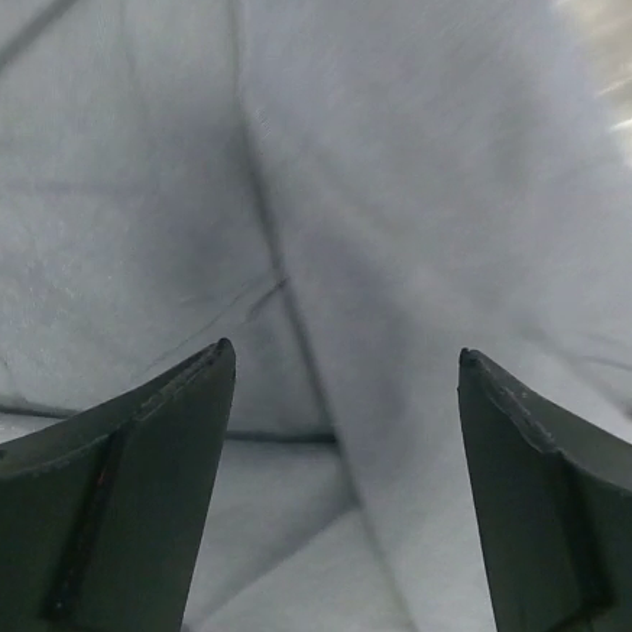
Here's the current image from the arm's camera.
**Question:** left shift needed to align gripper with the cloth at pixel (x=543, y=216)? Yes or no?
**Answer:** no

**Question:** After a 20 centimetres push forward along its pointing axis, is the end effector still shy of the cloth at pixel (x=543, y=216)? Yes or no?
**Answer:** no

